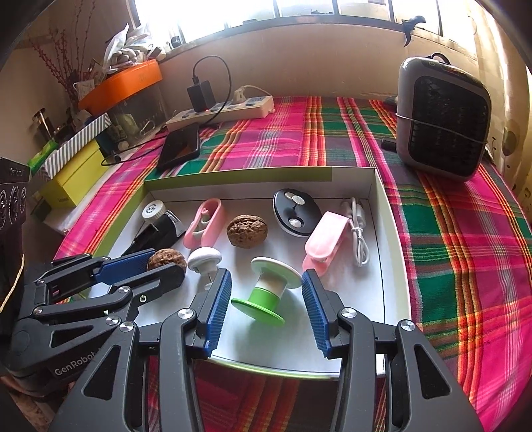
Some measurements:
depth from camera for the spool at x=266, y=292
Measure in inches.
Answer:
Roughly 4.3 in.
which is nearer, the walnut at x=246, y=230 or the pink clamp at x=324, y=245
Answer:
The pink clamp.
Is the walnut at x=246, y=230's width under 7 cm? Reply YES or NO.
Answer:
YES.
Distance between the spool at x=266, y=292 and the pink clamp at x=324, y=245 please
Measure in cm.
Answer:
Roughly 4.5 cm.
